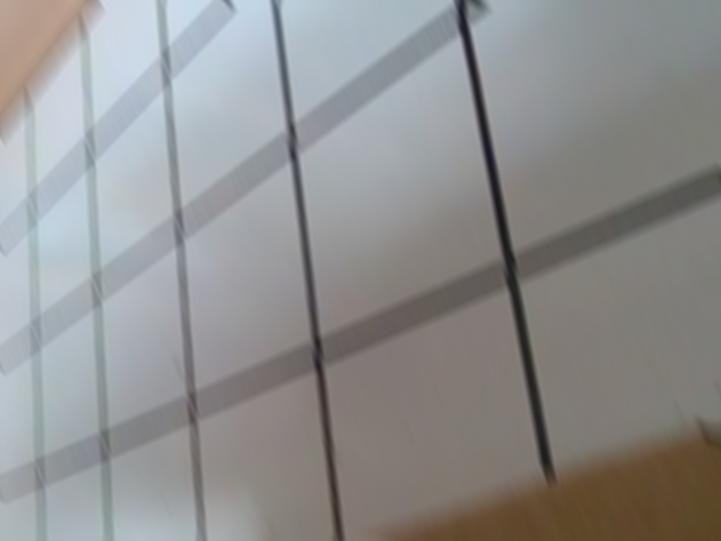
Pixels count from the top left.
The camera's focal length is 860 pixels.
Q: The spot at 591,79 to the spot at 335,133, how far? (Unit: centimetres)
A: 12.1 cm
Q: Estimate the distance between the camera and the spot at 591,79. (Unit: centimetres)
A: 28.6 cm
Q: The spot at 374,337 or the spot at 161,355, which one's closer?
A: the spot at 374,337
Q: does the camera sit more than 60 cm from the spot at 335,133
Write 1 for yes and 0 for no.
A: 0
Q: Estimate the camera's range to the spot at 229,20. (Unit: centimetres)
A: 45.2 cm
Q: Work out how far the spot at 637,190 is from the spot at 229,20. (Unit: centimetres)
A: 25.8 cm
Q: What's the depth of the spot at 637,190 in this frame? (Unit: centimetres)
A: 26.8 cm
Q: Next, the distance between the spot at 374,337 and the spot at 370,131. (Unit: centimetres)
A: 8.5 cm
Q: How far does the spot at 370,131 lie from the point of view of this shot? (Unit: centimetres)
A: 35.9 cm
